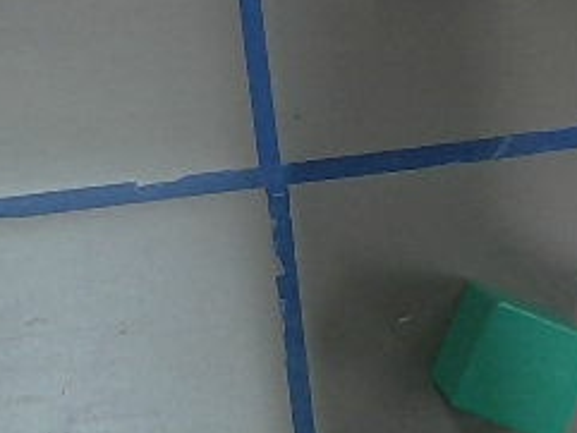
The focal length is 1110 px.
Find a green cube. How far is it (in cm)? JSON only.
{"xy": [513, 364], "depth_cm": 46.3}
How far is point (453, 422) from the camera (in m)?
0.52
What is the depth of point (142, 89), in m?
0.51
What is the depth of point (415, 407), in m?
0.52
